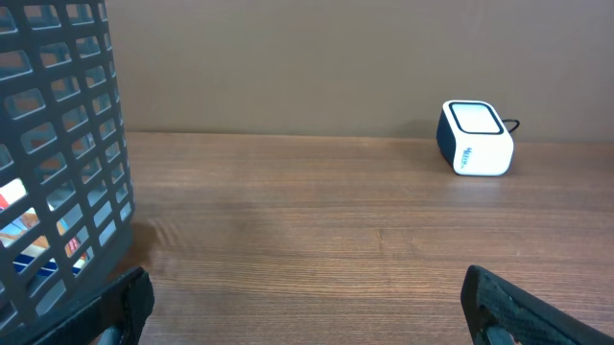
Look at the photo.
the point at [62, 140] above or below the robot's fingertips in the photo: Above.
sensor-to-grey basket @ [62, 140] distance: 0.220 m.
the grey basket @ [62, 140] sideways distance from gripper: 0.174 m left.
